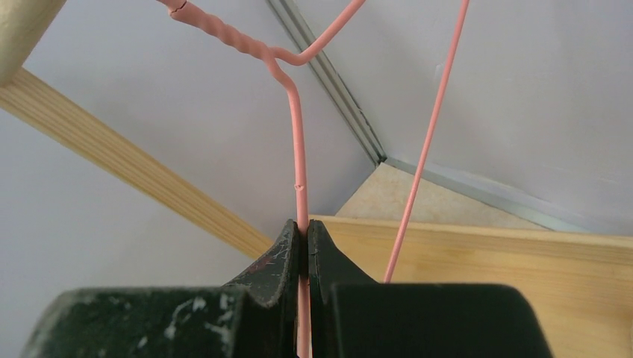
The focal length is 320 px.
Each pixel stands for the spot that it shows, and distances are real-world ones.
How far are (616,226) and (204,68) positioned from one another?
0.66 m

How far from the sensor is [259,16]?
0.57m

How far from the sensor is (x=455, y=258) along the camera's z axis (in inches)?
20.50

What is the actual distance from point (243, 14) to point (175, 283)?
1.707ft

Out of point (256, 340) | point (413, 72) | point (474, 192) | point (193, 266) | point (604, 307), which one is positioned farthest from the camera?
point (193, 266)

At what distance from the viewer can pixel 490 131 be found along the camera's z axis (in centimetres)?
47.9

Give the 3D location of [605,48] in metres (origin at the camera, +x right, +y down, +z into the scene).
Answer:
(0.262, -0.121, 0.290)

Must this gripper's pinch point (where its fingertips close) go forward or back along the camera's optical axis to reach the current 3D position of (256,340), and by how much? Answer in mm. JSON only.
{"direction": "back", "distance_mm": 112}

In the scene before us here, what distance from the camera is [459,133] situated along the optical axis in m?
0.53

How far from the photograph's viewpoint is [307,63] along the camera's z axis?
2.097ft

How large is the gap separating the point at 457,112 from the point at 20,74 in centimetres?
56.1

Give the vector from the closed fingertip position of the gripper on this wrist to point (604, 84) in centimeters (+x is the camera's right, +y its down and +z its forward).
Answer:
(28.6, -11.5, 16.5)

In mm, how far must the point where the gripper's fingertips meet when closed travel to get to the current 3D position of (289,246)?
43

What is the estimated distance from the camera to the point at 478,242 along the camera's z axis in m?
0.49

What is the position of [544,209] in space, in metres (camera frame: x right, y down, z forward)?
(0.358, 0.044, 0.502)

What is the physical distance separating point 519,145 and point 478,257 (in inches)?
7.14

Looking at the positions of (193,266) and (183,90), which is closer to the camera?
(183,90)

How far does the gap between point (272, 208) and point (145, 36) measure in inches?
15.37

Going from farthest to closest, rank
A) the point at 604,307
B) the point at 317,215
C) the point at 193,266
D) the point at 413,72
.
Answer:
the point at 317,215, the point at 193,266, the point at 413,72, the point at 604,307

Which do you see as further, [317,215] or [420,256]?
[317,215]

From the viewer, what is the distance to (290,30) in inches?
23.35

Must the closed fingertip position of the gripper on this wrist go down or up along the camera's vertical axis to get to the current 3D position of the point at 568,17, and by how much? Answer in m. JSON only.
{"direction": "up", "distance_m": 0.170}

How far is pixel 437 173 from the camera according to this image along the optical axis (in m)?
0.66

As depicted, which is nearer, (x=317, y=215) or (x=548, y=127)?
(x=548, y=127)

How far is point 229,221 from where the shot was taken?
0.55 metres

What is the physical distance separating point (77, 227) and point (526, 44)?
2.204 feet

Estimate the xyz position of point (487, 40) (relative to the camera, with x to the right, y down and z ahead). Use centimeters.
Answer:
(19.5, -16.1, 36.5)
